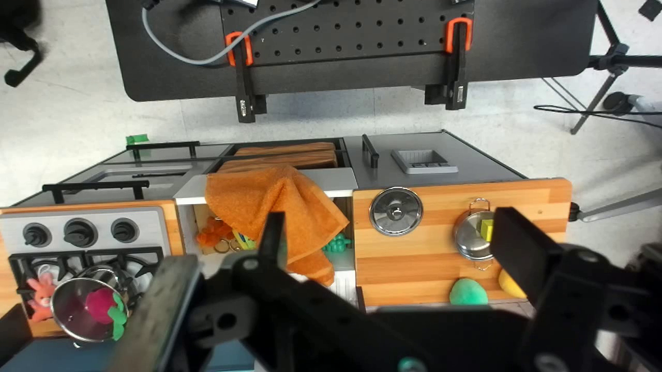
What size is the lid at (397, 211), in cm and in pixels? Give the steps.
Real span ~ 10.1 cm
Edges: (369, 211), (422, 211)
Apparent span = 422 - 369 = 53 px
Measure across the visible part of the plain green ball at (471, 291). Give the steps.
Real span ~ 6.9 cm
Edges: (450, 291), (485, 291)
Apparent span = 485 - 450 = 35 px
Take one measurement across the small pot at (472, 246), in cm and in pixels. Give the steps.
Real span ~ 12.5 cm
Edges: (472, 260), (474, 200)
Apparent span = sqrt((474 - 472)**2 + (260 - 200)**2) = 60 px
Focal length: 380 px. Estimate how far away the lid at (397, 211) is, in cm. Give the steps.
Depth = focal length * real span / apparent span = 380 * 10.1 / 53 = 72.4 cm
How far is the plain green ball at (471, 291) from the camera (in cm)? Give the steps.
Depth = focal length * real span / apparent span = 380 * 6.9 / 35 = 74.9 cm
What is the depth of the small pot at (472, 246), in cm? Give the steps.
Depth = focal length * real span / apparent span = 380 * 12.5 / 60 = 79.2 cm
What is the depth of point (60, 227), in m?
0.684
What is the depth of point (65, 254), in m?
0.700
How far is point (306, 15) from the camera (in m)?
0.585
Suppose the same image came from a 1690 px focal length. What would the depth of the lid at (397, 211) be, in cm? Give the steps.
Depth = focal length * real span / apparent span = 1690 * 10.1 / 53 = 322.1 cm
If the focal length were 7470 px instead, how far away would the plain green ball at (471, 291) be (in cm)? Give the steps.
Depth = focal length * real span / apparent span = 7470 * 6.9 / 35 = 1472.7 cm
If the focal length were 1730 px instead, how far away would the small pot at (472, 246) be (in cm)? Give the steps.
Depth = focal length * real span / apparent span = 1730 * 12.5 / 60 = 360.4 cm
